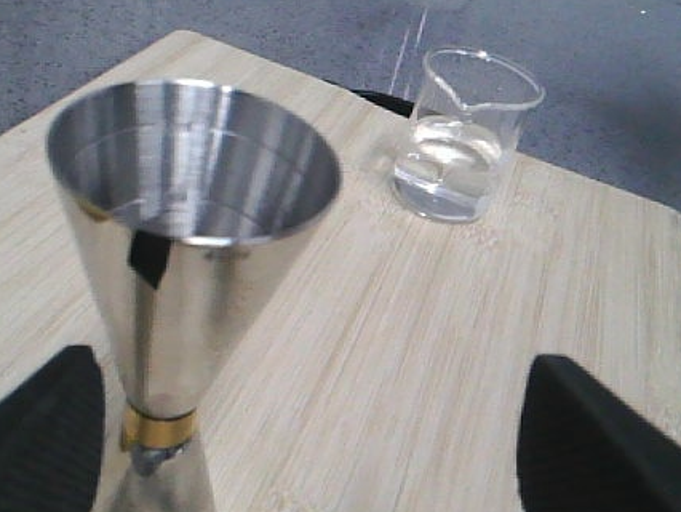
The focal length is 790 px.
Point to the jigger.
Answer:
[192, 231]

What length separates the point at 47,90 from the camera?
0.38m

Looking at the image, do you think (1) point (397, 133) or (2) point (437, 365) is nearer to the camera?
(2) point (437, 365)

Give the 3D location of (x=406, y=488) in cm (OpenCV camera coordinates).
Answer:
(1.8, 6.4, 22.8)

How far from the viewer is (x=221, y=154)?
146mm

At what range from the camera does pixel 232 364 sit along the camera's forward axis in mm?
248

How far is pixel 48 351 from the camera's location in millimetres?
235

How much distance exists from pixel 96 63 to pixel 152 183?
0.30 m

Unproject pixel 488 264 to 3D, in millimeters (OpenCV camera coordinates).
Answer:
(59, 3, 319)

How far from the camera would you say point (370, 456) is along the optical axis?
0.768 ft

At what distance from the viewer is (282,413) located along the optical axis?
238mm

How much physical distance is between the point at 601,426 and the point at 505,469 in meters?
0.15

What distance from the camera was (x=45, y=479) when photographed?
9.3 centimetres

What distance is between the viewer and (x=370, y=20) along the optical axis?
54.3cm

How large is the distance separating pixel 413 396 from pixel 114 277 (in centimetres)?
15.2

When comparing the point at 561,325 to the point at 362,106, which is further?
the point at 362,106

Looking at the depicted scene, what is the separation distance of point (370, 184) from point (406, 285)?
0.07m

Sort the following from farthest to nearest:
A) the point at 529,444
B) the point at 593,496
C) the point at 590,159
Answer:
1. the point at 590,159
2. the point at 529,444
3. the point at 593,496
